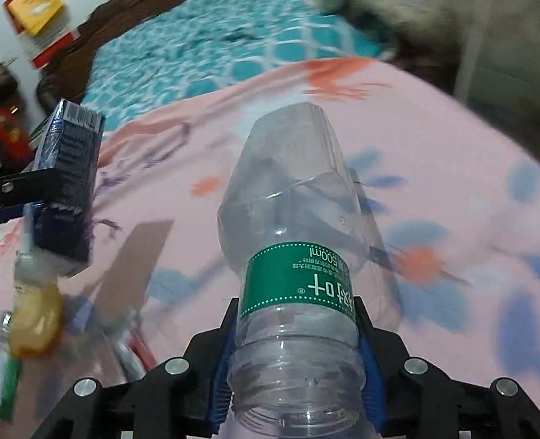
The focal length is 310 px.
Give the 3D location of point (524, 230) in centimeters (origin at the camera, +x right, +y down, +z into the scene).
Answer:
(15.7, 0.5, 14.7)

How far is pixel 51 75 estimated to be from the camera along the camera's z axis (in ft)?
5.306

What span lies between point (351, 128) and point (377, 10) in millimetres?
350

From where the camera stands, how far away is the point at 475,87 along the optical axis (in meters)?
0.413

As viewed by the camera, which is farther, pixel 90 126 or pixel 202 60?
pixel 202 60

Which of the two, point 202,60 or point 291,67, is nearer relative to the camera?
point 291,67

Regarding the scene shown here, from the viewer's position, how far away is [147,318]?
195 mm

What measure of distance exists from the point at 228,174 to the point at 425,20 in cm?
43.3

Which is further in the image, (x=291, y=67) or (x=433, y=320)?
(x=291, y=67)

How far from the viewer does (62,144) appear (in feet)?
0.579

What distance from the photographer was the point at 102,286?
0.768 feet

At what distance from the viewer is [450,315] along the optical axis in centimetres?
13.3

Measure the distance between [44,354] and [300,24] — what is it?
29.74 inches

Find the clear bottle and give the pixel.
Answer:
(295, 233)

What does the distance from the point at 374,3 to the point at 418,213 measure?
474 millimetres

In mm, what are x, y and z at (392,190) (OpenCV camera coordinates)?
(86, -21, 209)

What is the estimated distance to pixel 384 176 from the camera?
0.734 feet

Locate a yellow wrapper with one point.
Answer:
(37, 320)

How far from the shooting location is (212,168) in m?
0.311
